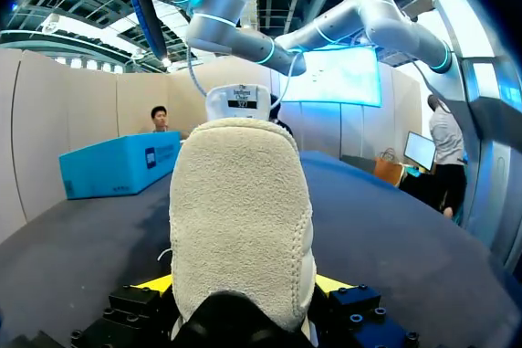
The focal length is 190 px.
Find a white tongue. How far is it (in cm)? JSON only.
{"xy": [242, 210], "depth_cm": 6.5}
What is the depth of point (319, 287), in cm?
9.1
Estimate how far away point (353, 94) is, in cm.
143.3
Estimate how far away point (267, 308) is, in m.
0.065
